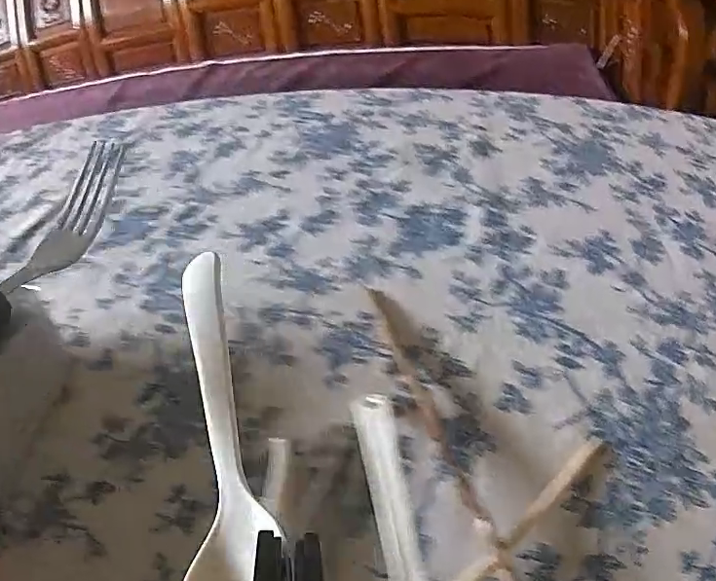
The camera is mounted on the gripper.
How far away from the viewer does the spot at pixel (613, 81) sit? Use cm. 94.7 cm
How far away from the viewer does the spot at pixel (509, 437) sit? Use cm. 26.4 cm
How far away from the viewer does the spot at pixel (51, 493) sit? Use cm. 25.5 cm
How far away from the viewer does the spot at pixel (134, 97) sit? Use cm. 111.7 cm
